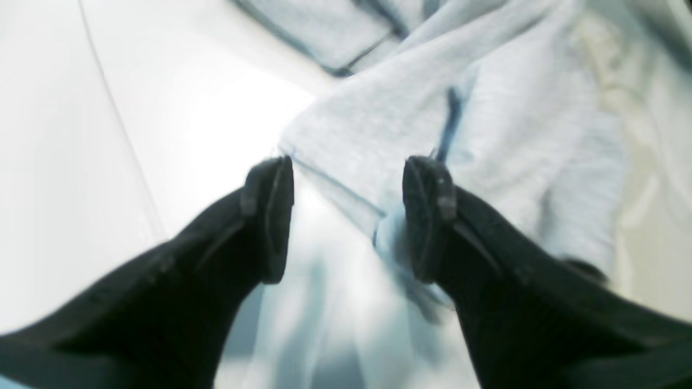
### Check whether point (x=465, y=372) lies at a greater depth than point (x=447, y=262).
yes

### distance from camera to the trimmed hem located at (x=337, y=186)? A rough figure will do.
about 0.17 m

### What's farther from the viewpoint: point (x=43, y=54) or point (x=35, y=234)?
point (x=43, y=54)

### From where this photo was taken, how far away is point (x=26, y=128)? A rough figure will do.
about 0.15 m

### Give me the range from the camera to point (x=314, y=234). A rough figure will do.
about 0.16 m

